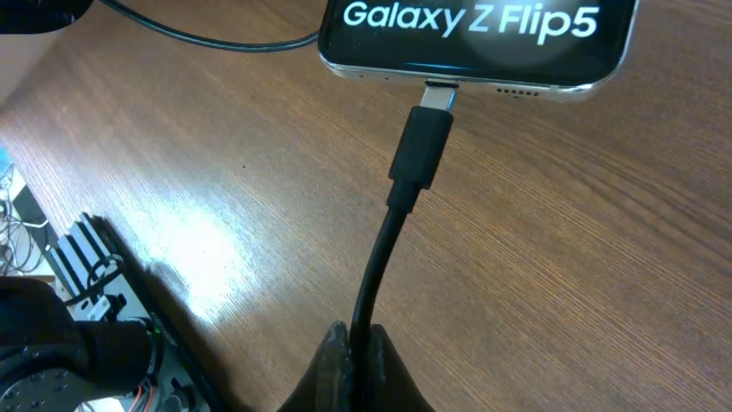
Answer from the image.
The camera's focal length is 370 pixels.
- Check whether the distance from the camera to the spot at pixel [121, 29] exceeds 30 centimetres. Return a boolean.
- true
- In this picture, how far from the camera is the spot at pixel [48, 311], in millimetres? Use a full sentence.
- The distance from the camera to the spot at pixel [48, 311] is 258 millimetres.
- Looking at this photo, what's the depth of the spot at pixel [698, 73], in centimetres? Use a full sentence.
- From the lens, the spot at pixel [698, 73] is about 28.0 centimetres away.
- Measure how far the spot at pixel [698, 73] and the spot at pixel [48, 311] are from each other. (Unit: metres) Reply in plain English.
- Straight-line distance, the spot at pixel [698, 73] to the spot at pixel [48, 311]: 0.507 metres.
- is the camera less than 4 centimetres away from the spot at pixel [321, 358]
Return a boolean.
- false
